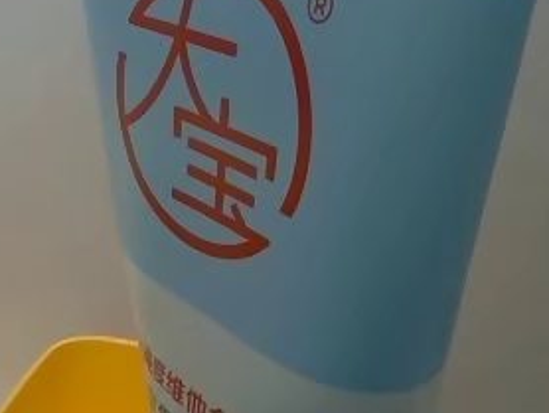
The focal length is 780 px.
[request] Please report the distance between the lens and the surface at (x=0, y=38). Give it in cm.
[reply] I'd say 43.2 centimeters.
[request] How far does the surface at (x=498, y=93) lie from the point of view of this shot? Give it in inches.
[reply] Roughly 3.1 inches.
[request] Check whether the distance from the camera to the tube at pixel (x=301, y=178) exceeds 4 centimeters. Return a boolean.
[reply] True
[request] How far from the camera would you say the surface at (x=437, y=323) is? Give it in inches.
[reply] 3.7 inches from the camera.
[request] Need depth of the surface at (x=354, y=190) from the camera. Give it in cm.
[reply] I'd say 8.2 centimeters.
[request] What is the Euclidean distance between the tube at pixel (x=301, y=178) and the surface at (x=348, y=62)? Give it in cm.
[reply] 1.4 centimeters
